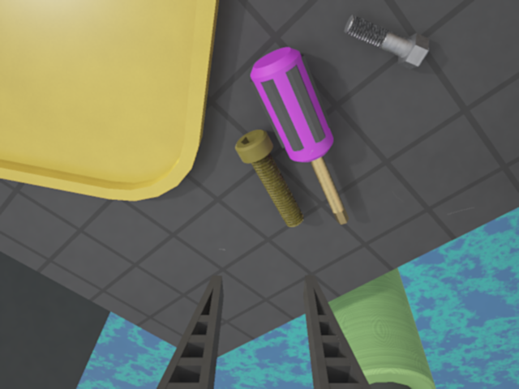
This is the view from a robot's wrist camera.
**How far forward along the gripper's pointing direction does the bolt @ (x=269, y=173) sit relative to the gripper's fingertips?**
Approximately 7.8 cm.

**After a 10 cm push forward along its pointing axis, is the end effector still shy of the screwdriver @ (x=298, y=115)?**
No.

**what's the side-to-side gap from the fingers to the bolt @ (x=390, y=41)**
Right 5.5 cm.

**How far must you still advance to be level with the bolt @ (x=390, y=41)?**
Approximately 7.6 cm.

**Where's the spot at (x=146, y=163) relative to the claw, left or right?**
Left.

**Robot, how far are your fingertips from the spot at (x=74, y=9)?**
Approximately 14.8 cm.

